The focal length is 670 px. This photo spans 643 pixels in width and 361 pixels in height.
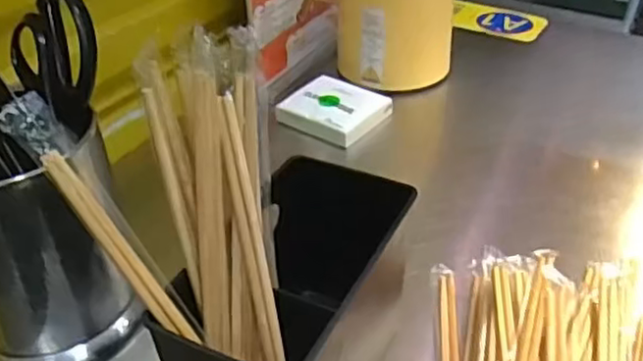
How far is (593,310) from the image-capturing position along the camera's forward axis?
46.3cm

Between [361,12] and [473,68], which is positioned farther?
[473,68]

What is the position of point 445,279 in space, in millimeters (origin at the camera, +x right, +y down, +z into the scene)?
(102, 81, 552)

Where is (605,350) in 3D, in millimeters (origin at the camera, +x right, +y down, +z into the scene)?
(184, 111, 435)

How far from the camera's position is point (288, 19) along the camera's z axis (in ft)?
2.648

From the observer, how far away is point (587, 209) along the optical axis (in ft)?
2.038

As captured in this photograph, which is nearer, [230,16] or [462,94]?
[230,16]

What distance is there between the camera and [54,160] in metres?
0.329

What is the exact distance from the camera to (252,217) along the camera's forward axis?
379 millimetres

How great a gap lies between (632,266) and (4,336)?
46.1 cm

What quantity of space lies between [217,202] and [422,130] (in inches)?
19.52

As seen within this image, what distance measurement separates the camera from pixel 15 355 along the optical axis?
0.512 meters

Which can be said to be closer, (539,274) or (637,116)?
(539,274)

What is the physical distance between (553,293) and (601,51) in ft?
1.758

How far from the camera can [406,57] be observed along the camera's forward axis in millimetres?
794

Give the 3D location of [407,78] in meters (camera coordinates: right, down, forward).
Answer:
(0.103, -0.122, 0.804)

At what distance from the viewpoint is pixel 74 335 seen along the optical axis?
1.665 feet

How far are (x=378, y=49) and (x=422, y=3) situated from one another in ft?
0.239

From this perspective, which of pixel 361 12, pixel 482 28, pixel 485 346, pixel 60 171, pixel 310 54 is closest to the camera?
pixel 60 171

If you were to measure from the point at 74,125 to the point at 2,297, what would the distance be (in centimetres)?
13.4

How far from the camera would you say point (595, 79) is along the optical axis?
2.834ft

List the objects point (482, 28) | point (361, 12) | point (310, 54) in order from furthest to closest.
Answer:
point (482, 28) > point (310, 54) > point (361, 12)
